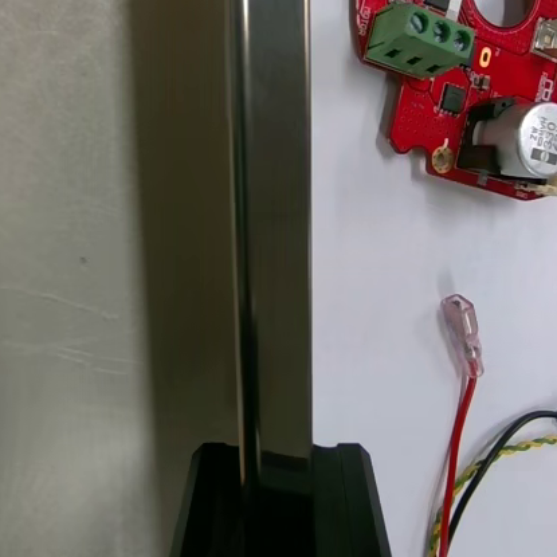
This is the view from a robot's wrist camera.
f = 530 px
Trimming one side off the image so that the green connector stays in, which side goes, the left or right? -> left
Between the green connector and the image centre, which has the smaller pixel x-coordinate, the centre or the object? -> the centre
